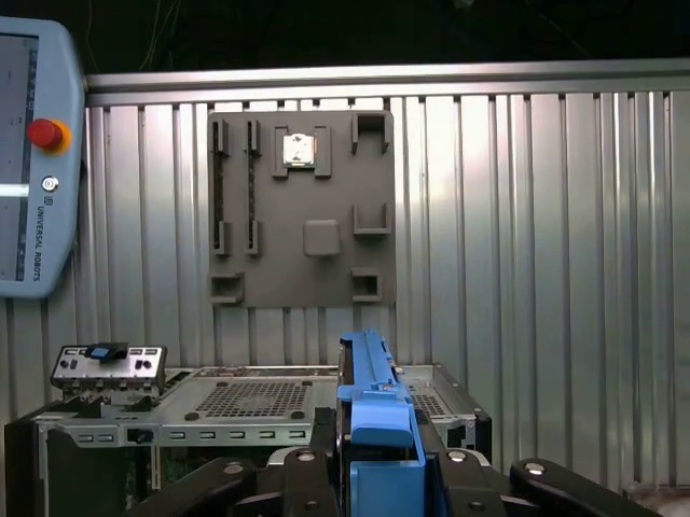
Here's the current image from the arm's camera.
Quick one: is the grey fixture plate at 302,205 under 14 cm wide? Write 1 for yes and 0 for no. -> 0
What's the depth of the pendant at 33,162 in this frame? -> 44.5 cm
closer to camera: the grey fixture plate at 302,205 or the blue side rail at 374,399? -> the blue side rail
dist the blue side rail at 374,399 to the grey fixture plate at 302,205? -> 36.2 cm
